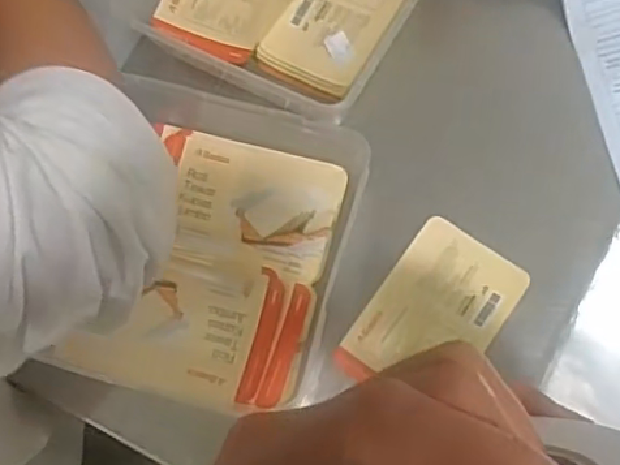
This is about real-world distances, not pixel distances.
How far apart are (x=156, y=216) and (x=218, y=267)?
15.6 centimetres

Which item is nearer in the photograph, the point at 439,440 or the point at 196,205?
the point at 439,440

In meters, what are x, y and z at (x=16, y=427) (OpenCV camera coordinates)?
(-0.206, 0.138, 0.522)

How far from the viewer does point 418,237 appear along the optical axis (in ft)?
1.70

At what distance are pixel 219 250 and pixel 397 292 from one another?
12.8cm

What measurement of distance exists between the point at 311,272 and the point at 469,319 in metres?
0.11

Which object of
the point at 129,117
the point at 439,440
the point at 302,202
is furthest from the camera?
the point at 302,202

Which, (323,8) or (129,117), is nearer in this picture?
(129,117)

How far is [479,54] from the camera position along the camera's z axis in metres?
0.57

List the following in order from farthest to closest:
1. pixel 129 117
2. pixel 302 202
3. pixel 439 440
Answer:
1. pixel 302 202
2. pixel 129 117
3. pixel 439 440

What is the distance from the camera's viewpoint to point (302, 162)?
1.698ft

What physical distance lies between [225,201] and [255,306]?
0.08 metres

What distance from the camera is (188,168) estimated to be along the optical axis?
52.6 centimetres

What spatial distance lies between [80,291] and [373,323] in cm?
23.5

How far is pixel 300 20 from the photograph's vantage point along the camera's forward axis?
541mm

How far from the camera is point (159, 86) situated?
1.705 ft

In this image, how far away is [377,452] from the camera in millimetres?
122

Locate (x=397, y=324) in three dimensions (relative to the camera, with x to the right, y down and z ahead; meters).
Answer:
(0.062, 0.065, 0.505)

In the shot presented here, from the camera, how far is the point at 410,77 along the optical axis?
592mm

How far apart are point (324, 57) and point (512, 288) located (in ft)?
0.69

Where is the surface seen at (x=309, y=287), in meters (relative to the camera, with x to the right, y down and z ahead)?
(0.001, 0.037, 0.492)

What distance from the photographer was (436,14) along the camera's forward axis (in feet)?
1.93
